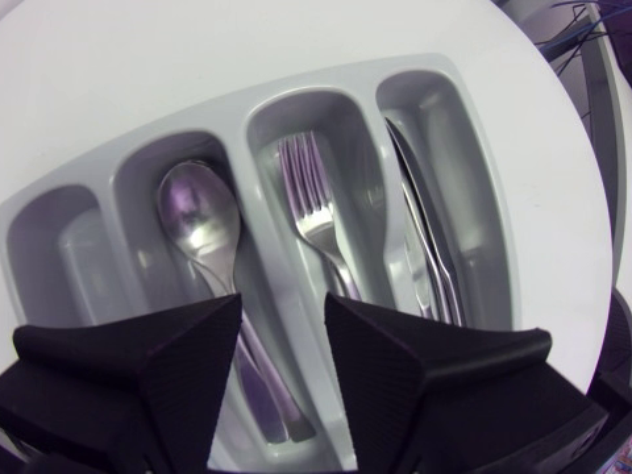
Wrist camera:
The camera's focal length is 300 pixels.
(1) Give the depth of the spot at (61, 148) relative to the camera. (in m) Leave out the unit.
Solution: 0.152
(2) Give the depth of the spot at (258, 183) relative to the camera. (in m) Leave out the unit.
Solution: 0.123
(3) Give the depth of the spot at (177, 34) relative to the camera. (in m) Leave out the unit.
Solution: 0.166
